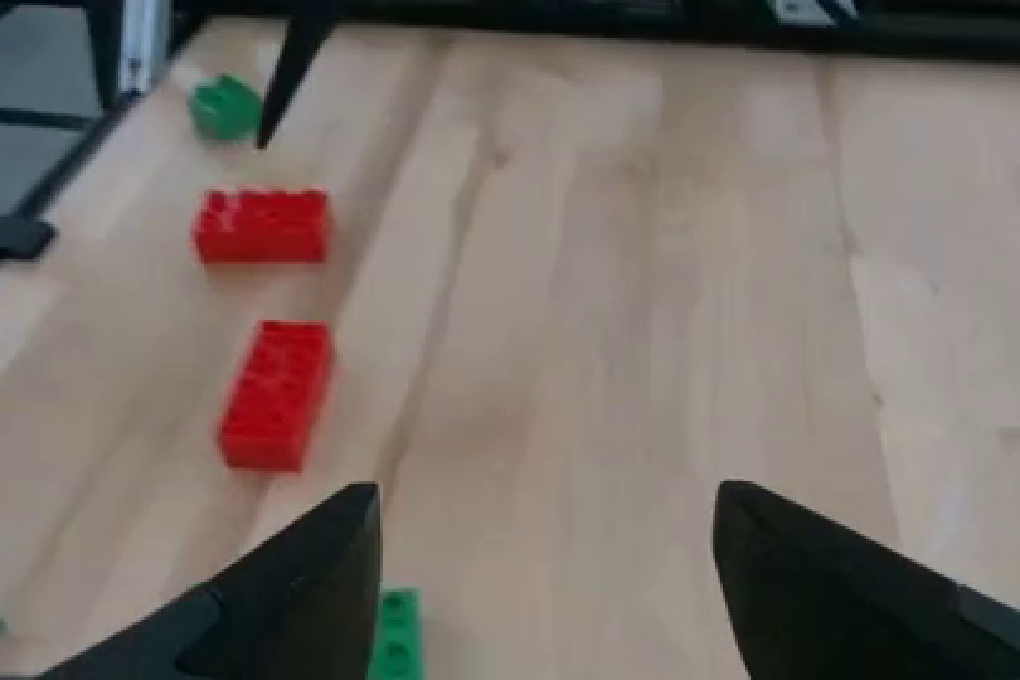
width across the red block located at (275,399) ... 0.035 m
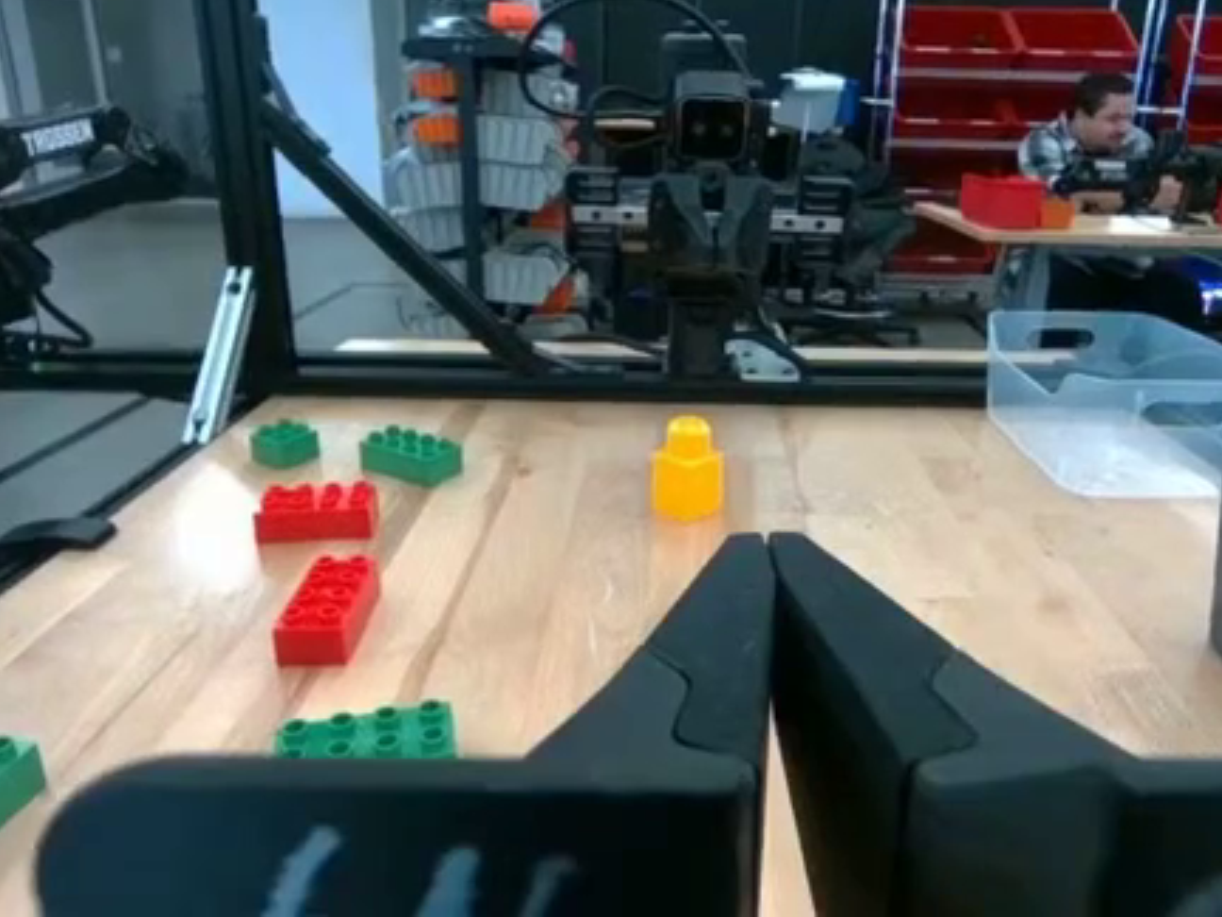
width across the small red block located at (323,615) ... 0.034 m
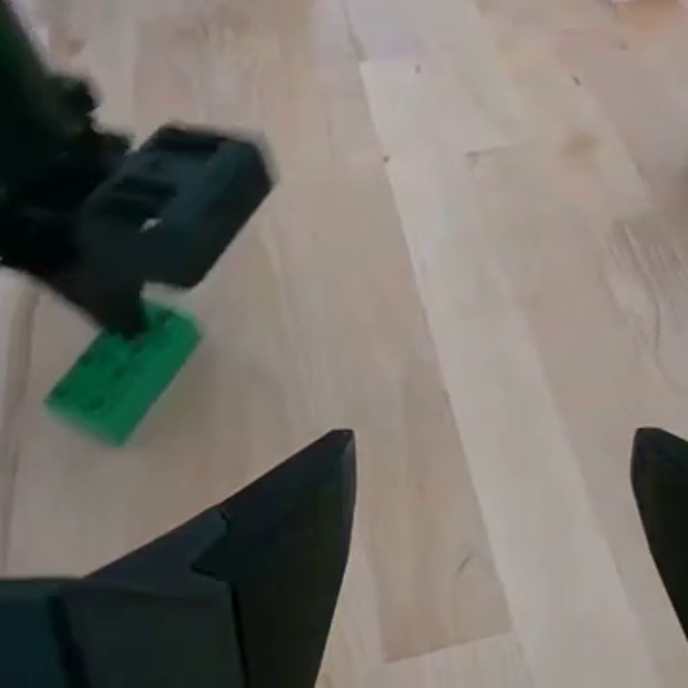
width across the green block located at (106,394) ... 0.034 m
